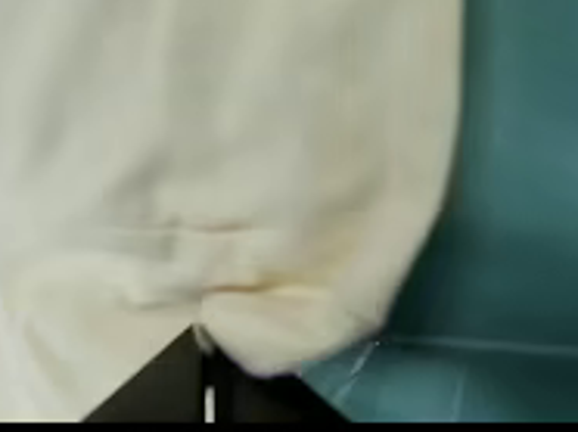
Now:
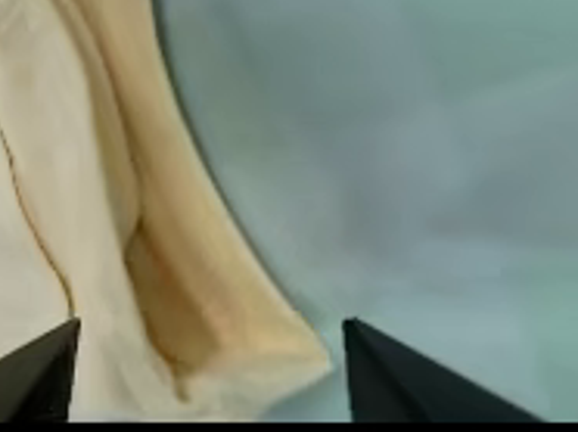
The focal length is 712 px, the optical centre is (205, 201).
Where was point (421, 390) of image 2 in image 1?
on the gripper
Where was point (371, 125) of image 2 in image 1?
out of view
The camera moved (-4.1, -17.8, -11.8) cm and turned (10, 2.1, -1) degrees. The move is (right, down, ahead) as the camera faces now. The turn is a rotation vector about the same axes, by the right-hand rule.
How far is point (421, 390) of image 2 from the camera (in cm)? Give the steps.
Same point in image 1: it moves with the camera, so can't triangulate
Depth ≈ 14.9 cm
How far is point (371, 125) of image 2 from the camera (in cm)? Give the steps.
Same point in image 1: out of view, so can't triangulate
Depth ≈ 17.3 cm
